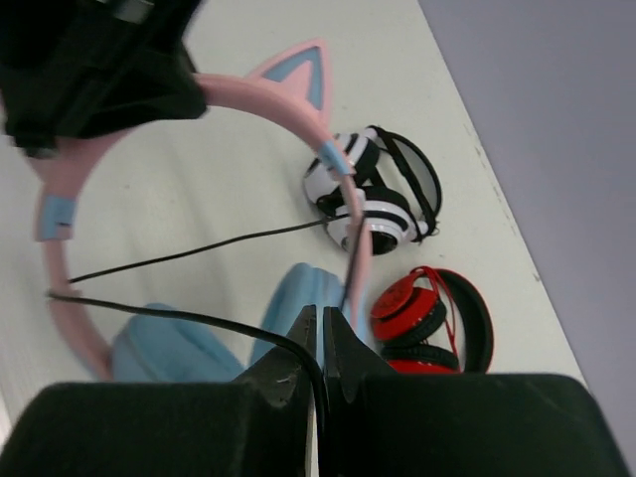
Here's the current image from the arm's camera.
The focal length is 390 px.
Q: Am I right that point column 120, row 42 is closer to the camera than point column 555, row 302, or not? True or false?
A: true
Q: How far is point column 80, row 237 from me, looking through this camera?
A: ~37.9 cm
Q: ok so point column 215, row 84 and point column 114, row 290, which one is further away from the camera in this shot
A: point column 114, row 290
